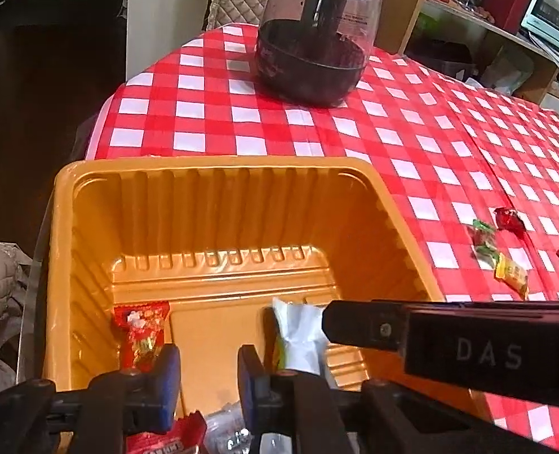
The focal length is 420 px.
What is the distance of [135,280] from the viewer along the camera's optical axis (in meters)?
0.265

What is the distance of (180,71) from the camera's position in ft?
1.488

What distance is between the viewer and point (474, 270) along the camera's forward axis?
36.1 cm

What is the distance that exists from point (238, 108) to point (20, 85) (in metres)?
1.656

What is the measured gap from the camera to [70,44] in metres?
1.856

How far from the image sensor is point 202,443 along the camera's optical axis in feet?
0.568

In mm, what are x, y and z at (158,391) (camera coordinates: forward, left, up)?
(95, 29, -41)

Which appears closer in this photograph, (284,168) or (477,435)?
(477,435)

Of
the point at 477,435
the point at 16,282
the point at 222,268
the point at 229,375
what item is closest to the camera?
the point at 477,435

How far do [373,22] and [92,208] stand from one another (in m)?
0.345

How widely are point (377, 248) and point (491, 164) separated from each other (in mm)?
324

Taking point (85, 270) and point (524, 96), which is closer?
point (85, 270)

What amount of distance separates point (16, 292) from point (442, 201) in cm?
64.5

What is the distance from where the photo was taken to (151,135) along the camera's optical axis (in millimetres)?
364

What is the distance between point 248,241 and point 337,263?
69 millimetres

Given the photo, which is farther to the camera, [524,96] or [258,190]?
[524,96]

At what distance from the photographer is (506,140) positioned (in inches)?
22.69

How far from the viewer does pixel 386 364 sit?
0.253 metres

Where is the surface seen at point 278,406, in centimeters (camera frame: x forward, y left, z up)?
(9.7, -0.1, -4.4)

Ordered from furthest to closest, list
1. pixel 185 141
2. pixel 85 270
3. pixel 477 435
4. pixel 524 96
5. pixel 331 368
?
pixel 524 96 → pixel 185 141 → pixel 331 368 → pixel 85 270 → pixel 477 435

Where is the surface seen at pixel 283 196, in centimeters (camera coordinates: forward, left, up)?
(29.0, -0.3, 2.1)

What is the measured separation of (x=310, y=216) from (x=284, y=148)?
113mm

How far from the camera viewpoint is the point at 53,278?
180 millimetres
